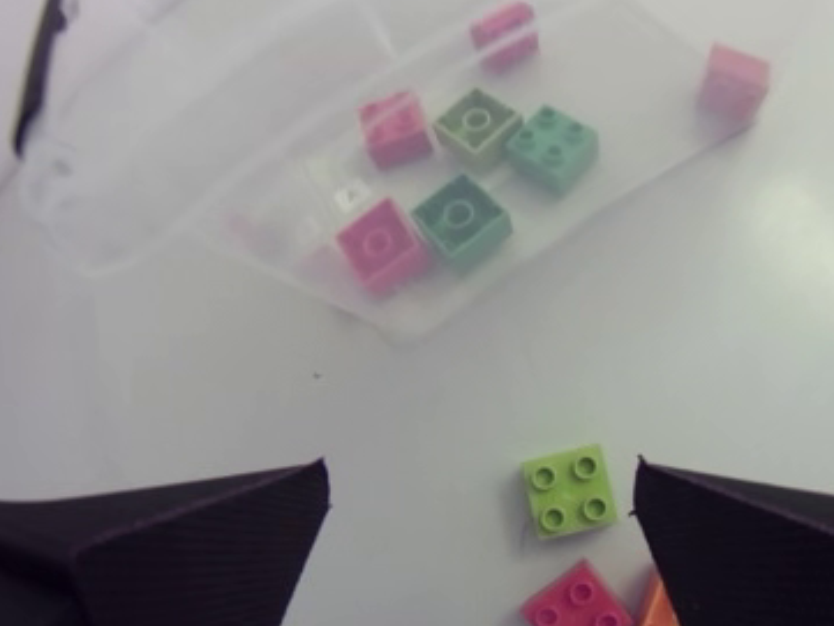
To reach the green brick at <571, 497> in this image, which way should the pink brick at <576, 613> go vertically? up
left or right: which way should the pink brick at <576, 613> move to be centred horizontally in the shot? left
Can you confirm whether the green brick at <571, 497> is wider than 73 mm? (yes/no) no
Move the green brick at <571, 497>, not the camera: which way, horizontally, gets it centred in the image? left
